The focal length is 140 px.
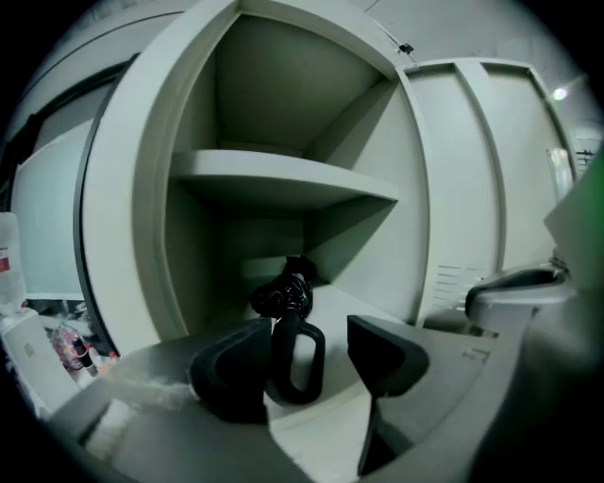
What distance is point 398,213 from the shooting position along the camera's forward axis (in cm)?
18.8

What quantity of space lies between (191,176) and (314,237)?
14.28 inches

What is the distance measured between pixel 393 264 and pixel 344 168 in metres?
0.219

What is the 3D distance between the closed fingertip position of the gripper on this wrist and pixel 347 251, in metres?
0.210

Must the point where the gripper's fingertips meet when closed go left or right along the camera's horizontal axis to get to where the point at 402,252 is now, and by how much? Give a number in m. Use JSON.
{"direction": "right", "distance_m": 0.136}

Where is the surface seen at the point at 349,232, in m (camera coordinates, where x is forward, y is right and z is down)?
(0.289, 0.092, -0.024)

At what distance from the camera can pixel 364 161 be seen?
0.763 feet

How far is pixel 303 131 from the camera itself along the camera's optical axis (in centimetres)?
34.2

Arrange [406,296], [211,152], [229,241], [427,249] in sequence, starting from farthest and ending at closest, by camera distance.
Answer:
[229,241]
[406,296]
[427,249]
[211,152]

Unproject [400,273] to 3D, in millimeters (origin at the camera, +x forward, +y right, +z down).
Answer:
(191, 144, 44)

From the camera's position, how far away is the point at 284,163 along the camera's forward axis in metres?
0.105

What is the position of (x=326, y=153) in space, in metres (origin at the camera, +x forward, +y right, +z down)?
(0.335, 0.054, -0.239)

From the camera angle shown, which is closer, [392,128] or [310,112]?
[392,128]

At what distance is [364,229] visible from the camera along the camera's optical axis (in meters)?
0.252

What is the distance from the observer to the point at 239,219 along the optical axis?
39.8cm

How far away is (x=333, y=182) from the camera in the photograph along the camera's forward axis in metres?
0.128

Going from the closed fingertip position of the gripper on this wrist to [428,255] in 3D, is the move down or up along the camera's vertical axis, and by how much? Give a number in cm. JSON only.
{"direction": "up", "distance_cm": 3.9}

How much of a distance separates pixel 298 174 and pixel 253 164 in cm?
3.7

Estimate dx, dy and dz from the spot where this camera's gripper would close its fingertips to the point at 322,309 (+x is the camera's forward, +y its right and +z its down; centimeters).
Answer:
(13.8, 2.3, 6.9)

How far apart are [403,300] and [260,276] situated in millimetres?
396

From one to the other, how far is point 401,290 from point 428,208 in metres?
0.124

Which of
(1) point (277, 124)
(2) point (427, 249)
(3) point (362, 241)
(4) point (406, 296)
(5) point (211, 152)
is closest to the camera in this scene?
(5) point (211, 152)

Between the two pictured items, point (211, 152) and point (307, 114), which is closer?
point (211, 152)

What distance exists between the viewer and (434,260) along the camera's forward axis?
147 mm

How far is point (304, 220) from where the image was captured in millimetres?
480

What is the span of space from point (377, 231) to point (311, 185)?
15.4 cm
